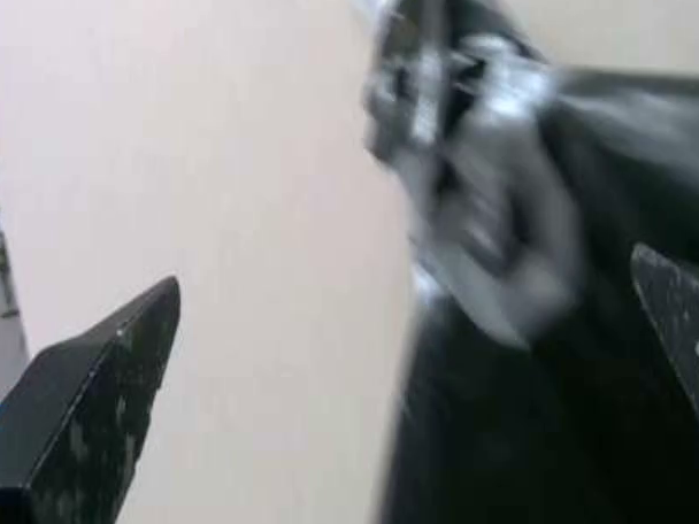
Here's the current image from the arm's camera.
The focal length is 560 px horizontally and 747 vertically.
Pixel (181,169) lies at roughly 350 mm from the camera.
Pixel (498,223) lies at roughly 163 mm from the camera.
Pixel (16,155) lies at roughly 613 mm from the camera.
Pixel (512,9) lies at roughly 185 mm from the camera.
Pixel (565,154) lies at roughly 139 mm from the camera.
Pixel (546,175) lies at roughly 145 mm from the camera.
